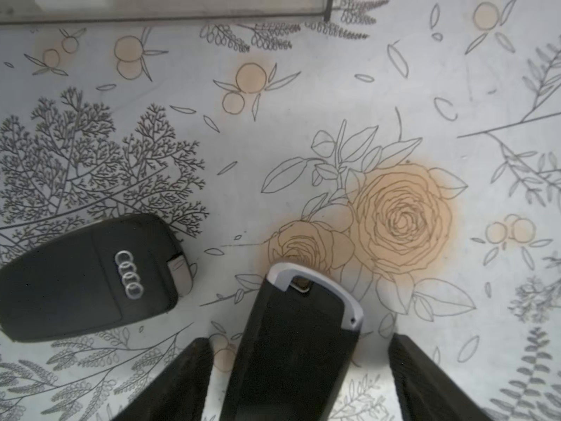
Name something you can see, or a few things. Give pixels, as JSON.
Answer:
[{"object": "car key", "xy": [306, 313]}]

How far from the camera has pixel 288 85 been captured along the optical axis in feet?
0.295

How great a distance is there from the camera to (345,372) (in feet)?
0.290

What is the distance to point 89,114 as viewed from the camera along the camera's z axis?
9.8cm

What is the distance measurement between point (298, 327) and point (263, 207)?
0.044 m

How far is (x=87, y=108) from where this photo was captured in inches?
3.87

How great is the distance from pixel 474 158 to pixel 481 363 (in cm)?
7.7

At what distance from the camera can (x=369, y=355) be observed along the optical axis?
0.309 feet

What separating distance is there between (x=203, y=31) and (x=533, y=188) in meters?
0.137

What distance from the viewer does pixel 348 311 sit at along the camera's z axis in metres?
0.087

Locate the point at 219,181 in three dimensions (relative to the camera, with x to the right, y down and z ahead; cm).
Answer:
(-2.4, -1.0, 9.5)

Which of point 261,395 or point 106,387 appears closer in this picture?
point 261,395

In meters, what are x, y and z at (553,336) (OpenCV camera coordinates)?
(0.109, 0.047, 0.086)

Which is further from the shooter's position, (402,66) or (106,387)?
(106,387)

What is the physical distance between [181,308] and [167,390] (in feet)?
0.114

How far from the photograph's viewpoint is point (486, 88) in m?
0.083

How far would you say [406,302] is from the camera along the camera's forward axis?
91 millimetres
